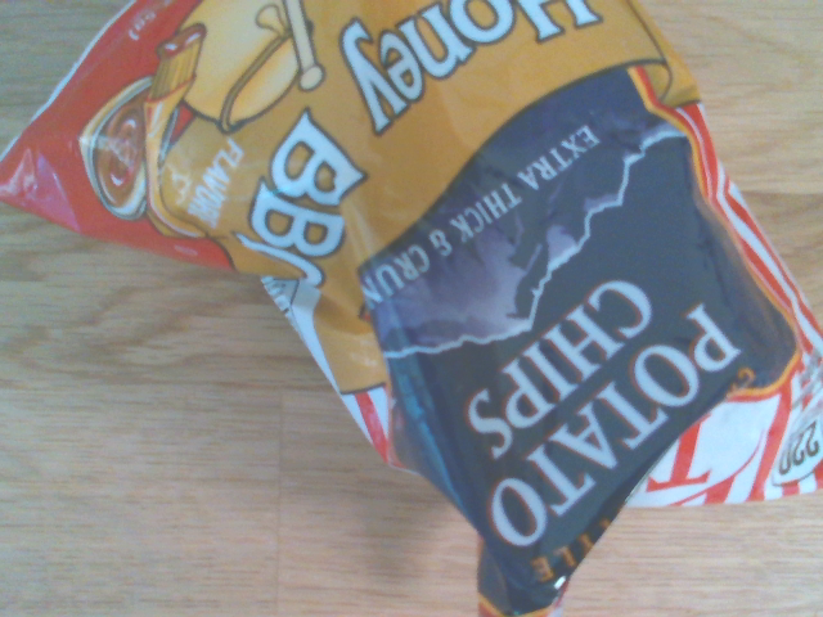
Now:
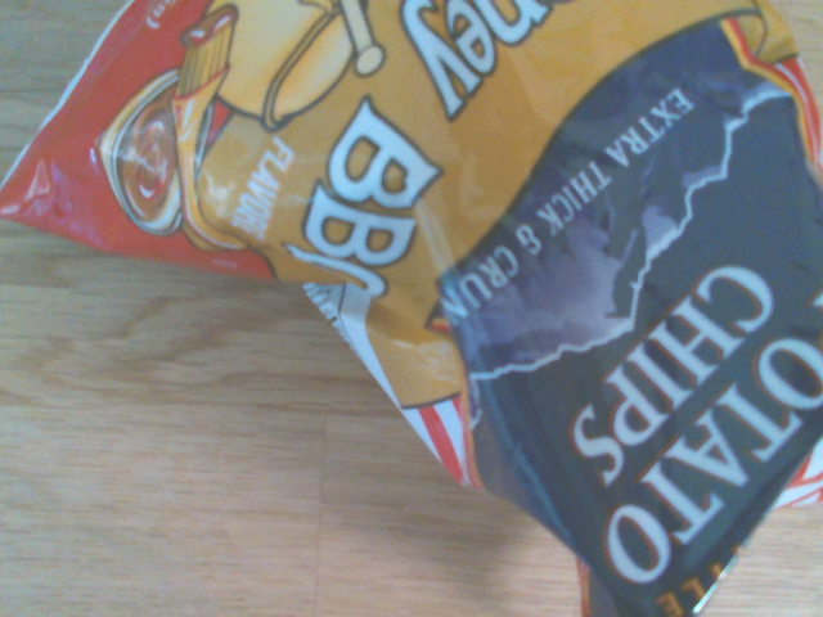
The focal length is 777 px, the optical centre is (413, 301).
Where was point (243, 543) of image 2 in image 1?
[210, 507]
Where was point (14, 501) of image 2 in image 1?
[1, 475]
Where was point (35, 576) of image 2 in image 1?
[22, 541]
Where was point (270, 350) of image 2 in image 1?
[228, 332]
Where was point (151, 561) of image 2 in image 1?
[126, 525]
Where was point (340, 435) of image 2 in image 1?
[295, 408]
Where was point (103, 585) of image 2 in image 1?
[84, 548]
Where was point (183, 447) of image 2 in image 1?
[151, 423]
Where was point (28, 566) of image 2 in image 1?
[16, 532]
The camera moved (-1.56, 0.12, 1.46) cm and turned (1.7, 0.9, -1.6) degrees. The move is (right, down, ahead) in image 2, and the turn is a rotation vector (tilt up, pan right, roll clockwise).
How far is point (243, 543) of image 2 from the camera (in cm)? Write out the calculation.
Same point in image 1: (210, 507)
Lens distortion: small
With the camera's turn undone = (210, 507) rotated by (-1.7, -0.9, 1.6) degrees = (189, 527)
Shift in x = 189 - 243 = -54 px
Pixels from centre = 189 - 413 = -224 px
Depth = (focal length * move right - pixels from centre * move ahead) / shift = (777 * (-1.56) - (-224) * 1.46) / (-54) = (-1212.12 - (-327.04)) / (-54) = -885.08 / (-54) = 16.4 cm
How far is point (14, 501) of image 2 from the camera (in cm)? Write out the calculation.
Same point in image 1: (1, 475)
Lens distortion: small
With the camera's turn undone = (1, 475) rotated by (-1.7, -0.9, 1.6) degrees = (-23, 489)
Shift in x = -23 - 14 = -37 px
Pixels from centre = -23 - 413 = -436 px
Depth = (focal length * move right - pixels from centre * move ahead) / shift = (777 * (-1.56) - (-436) * 1.46) / (-37) = (-1212.12 - (-636.56)) / (-37) = -575.56 / (-37) = 15.6 cm
